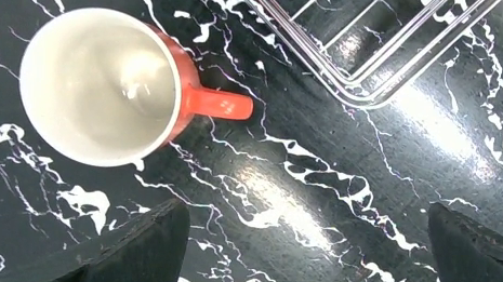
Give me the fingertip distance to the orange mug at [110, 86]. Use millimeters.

Approximately 219mm.

